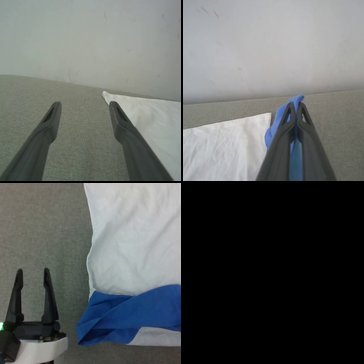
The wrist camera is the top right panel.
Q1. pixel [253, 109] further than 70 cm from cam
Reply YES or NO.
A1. NO

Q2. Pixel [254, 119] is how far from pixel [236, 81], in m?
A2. about 0.160 m

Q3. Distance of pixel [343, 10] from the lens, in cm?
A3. about 22.2 cm

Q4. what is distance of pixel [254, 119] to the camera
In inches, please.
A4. about 13.4 in

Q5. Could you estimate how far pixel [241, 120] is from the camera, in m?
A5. about 0.350 m

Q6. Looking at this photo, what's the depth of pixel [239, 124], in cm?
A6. about 34.1 cm

